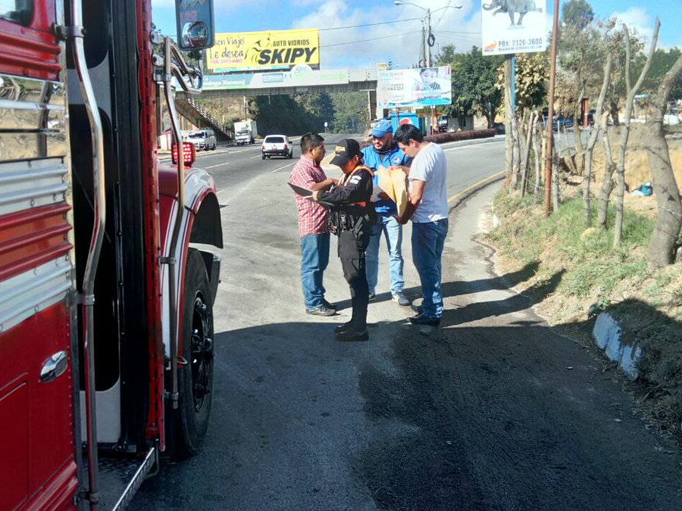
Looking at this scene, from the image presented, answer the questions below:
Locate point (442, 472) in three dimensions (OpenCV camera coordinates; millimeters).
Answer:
(540, 1165, 4265)

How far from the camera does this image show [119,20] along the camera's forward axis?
3.17 m

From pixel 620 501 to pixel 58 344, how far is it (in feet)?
9.51

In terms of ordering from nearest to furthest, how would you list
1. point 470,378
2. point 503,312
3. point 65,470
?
point 65,470 < point 470,378 < point 503,312

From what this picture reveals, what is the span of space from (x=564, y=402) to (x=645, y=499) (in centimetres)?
136

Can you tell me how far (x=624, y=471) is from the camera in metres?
4.34

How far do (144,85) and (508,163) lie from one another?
14793mm

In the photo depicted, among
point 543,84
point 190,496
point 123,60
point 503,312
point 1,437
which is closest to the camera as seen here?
point 1,437

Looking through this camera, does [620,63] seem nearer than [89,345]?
No

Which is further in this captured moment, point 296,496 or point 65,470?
point 296,496

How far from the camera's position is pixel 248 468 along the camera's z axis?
4264mm

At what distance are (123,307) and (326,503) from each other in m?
1.45

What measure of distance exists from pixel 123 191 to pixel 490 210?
13.6 metres

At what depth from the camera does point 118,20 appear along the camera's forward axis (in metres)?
3.17

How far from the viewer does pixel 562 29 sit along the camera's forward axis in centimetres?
3271

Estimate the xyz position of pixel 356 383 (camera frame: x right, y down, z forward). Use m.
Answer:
(0.11, 0.92, 5.66)

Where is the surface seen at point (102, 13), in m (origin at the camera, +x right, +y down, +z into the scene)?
(-0.97, -0.98, 3.16)

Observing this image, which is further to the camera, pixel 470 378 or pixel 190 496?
pixel 470 378

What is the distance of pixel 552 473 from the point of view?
4.29 m

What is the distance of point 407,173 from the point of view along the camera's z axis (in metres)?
7.42

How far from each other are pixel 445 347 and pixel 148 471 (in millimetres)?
3623

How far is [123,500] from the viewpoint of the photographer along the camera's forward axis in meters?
3.02

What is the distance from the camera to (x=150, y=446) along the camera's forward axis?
3.42 metres
